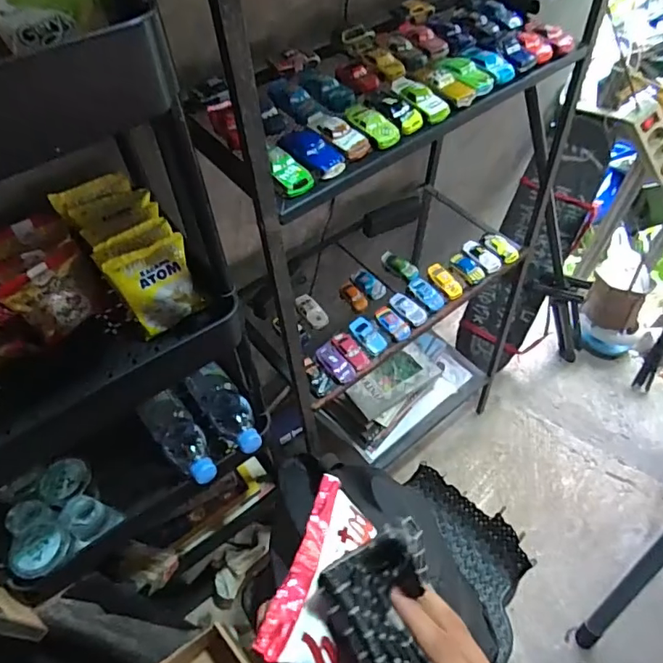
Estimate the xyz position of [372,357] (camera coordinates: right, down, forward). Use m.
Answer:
(0.071, 0.045, 0.863)

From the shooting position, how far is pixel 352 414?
120.9 centimetres

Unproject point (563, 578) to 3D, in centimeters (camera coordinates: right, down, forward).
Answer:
(59.2, 62.9, 126.2)

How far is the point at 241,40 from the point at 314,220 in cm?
64.9

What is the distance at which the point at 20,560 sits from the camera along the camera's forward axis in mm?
644

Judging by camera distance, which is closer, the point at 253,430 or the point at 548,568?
the point at 253,430

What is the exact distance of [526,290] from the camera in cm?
152.3

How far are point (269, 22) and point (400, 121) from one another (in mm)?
262

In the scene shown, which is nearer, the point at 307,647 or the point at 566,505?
the point at 307,647

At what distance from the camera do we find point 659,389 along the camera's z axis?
157.9 cm

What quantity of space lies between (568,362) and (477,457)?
480 millimetres

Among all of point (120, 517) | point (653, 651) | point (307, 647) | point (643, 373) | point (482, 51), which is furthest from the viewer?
point (643, 373)

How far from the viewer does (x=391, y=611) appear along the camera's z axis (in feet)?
0.977

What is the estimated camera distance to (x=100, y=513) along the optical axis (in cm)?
71.7

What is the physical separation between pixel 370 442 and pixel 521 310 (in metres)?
0.690

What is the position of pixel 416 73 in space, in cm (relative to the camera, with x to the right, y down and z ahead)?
(11.0, -33.2, 63.9)

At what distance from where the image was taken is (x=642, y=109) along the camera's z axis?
3.116 ft

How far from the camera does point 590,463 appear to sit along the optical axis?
4.641 ft

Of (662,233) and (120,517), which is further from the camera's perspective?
(662,233)

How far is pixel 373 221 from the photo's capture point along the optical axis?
1010 mm

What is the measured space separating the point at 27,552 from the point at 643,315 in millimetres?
2076

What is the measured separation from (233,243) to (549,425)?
1110 mm

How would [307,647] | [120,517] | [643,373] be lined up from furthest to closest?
[643,373] → [120,517] → [307,647]
